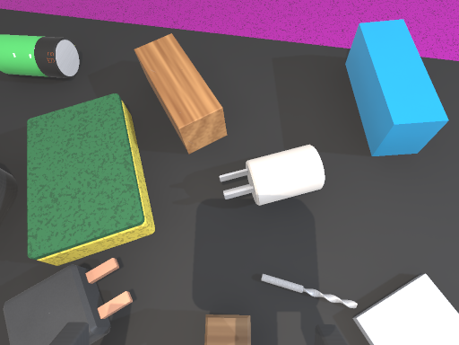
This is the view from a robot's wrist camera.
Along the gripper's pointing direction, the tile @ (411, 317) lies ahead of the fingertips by 35 mm.
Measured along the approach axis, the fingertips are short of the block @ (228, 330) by 28 mm.
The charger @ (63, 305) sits 90 mm from the gripper's fingertips.
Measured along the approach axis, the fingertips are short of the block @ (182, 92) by 102 mm.
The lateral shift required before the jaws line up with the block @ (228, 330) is 11 mm to the right.
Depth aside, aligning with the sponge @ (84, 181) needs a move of 79 mm to the left and 52 mm up.
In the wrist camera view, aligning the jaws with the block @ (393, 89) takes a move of 116 mm to the right and 110 mm up.
